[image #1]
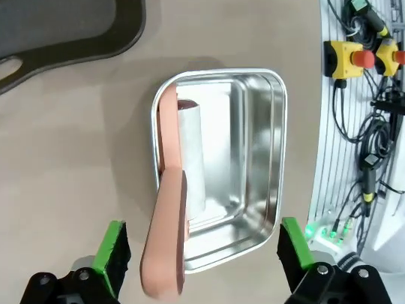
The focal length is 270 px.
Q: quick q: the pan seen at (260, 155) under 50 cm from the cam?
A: Yes
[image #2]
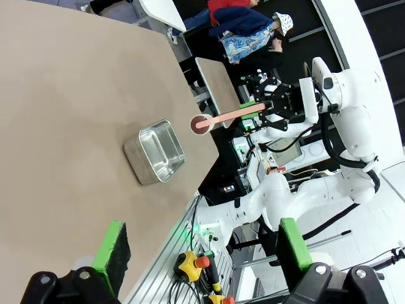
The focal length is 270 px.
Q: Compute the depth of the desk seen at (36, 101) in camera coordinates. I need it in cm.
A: 38.8 cm
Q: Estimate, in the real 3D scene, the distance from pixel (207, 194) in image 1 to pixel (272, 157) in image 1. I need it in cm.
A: 8.3 cm
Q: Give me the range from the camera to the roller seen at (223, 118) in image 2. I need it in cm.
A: 60.8 cm
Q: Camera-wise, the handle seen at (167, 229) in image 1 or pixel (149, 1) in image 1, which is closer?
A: The handle seen at (167, 229) in image 1
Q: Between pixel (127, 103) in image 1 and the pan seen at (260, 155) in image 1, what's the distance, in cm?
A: 14.5 cm
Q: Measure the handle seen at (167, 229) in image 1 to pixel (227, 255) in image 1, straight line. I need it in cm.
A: 15.2 cm
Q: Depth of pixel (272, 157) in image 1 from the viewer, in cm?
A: 26.9 cm
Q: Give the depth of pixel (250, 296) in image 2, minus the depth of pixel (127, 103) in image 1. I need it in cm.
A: 99.2 cm
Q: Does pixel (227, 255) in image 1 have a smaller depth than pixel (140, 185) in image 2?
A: Yes
